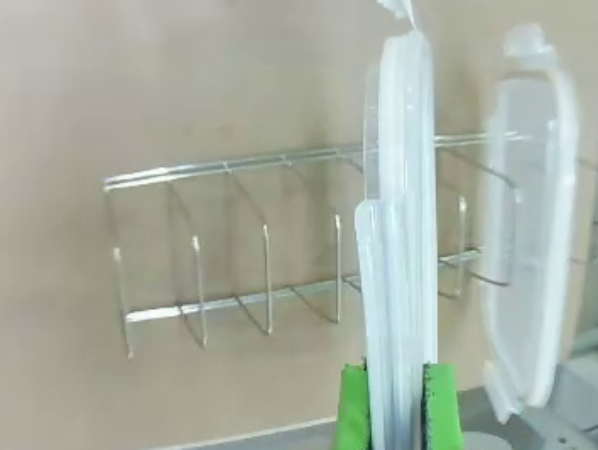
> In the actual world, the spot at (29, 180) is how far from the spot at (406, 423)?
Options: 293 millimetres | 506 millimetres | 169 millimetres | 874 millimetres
293 millimetres
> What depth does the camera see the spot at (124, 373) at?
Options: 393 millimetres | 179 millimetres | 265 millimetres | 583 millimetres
393 millimetres
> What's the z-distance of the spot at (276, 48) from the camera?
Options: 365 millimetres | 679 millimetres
365 millimetres
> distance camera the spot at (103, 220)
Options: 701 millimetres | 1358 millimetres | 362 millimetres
362 millimetres
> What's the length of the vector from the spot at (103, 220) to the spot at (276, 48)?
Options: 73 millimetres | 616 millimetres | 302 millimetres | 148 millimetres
148 millimetres
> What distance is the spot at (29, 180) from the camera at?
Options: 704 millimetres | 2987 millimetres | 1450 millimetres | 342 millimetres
342 millimetres
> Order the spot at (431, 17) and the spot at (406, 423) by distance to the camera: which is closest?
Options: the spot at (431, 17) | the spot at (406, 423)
the spot at (406, 423)
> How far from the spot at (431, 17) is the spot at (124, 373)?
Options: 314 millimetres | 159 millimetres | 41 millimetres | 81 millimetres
314 millimetres
